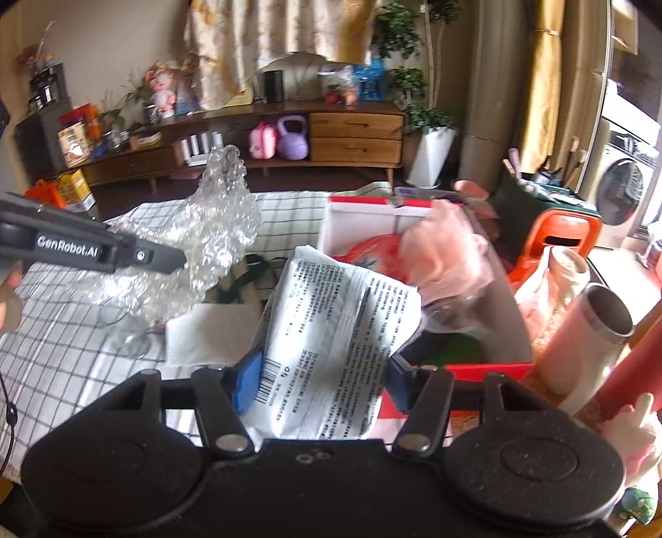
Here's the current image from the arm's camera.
> What's the z-distance of the spot at pixel (x=350, y=126) from the camera? Roughly is fine.
Approx. 1.5 meters
> Please compute the straight-line distance between the pink plastic bag at (x=446, y=248) and the spot at pixel (x=373, y=24). Roughly is fine.
Approx. 1.7 meters
> From where this photo was taken, how far away is the spot at pixel (x=318, y=51)? Roughly is fine.
Approx. 1.4 meters
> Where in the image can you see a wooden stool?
I don't see any wooden stool in this image.
> Looking at this photo, what's the depth of the white napkin? Roughly is fine.
Approx. 0.4 meters
> Give the pixel coordinates of the bubble wrap.
(x=215, y=219)
